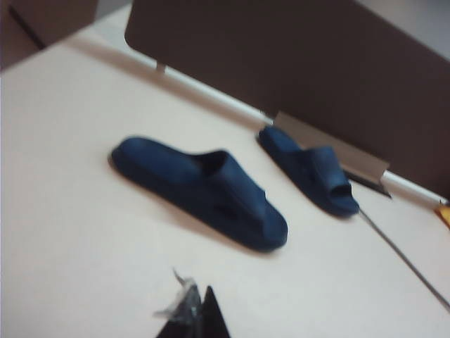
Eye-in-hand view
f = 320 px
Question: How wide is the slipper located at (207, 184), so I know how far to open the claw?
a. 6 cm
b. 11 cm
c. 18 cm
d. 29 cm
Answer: b. 11 cm

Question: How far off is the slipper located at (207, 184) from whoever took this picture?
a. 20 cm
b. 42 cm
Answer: b. 42 cm

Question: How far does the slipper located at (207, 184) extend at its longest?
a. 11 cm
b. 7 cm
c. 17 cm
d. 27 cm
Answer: d. 27 cm

